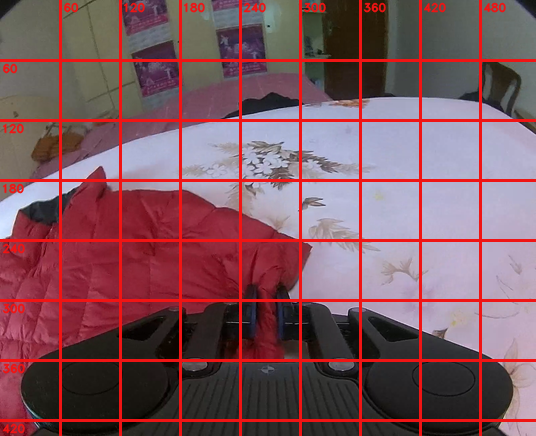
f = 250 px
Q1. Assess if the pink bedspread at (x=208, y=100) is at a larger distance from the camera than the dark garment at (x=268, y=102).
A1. Yes.

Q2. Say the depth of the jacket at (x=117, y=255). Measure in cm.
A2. 17.7 cm.

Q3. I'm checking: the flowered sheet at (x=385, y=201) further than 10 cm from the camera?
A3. Yes.

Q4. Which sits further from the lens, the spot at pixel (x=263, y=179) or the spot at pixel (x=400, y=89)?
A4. The spot at pixel (x=400, y=89).

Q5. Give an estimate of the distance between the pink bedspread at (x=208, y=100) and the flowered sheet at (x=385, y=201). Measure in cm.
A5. 136.0 cm.

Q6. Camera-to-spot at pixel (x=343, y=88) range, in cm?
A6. 244.7 cm.

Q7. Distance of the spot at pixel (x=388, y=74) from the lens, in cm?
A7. 236.3 cm.

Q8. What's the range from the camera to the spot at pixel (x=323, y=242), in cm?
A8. 18.7 cm.

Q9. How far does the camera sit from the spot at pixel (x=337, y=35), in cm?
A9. 197.9 cm.

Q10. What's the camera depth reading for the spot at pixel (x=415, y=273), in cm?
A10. 15.7 cm.

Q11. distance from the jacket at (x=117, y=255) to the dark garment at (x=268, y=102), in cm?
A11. 86.2 cm.

